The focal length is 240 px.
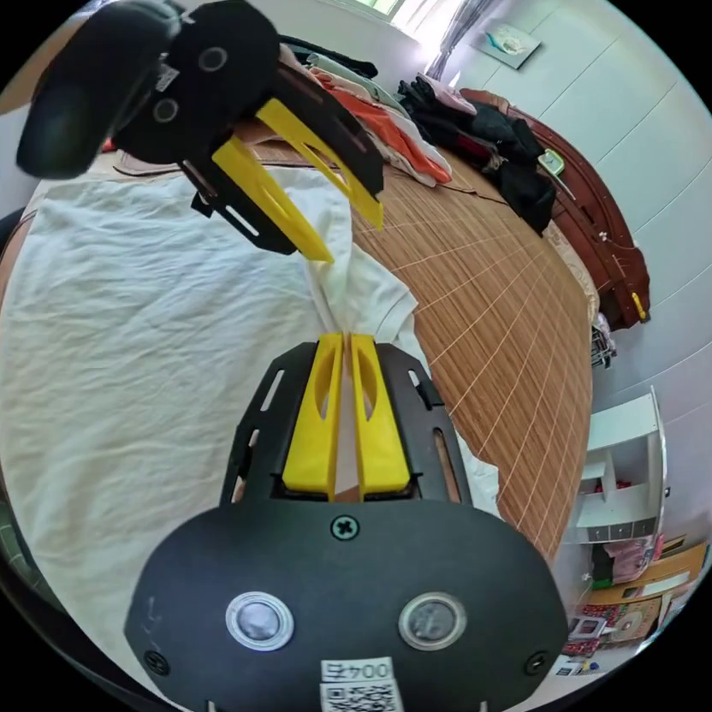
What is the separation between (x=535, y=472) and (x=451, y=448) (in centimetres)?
35.2

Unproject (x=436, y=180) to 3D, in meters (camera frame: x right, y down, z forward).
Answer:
(0.201, -0.429, 0.473)

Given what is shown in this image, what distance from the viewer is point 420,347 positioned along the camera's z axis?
260 mm

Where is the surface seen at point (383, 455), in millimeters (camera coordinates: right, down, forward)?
(8, 30, 67)

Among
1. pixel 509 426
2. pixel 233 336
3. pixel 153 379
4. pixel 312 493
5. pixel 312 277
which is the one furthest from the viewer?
pixel 509 426

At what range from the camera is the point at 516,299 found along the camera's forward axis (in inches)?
17.46

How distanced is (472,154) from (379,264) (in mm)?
1325

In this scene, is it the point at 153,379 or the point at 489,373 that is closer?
the point at 153,379

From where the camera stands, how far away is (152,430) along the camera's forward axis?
4.37 inches

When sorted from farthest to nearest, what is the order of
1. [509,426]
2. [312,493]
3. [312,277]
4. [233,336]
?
[509,426]
[312,277]
[233,336]
[312,493]

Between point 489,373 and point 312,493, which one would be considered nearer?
point 312,493

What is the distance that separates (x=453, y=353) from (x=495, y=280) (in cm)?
26.6

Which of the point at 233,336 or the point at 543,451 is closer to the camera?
the point at 233,336

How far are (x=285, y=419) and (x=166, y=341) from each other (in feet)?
0.43

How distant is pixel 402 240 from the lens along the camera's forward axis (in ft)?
1.07

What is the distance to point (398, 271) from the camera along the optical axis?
0.965 ft

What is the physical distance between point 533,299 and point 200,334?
2.239 ft

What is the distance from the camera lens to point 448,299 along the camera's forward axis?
0.32 metres

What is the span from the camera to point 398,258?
0.30 metres

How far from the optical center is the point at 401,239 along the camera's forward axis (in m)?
0.33

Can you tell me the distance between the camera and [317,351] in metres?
0.10

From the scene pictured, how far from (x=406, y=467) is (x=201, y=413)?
137 millimetres

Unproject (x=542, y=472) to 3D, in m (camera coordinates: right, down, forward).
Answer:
(0.299, 0.190, 0.286)
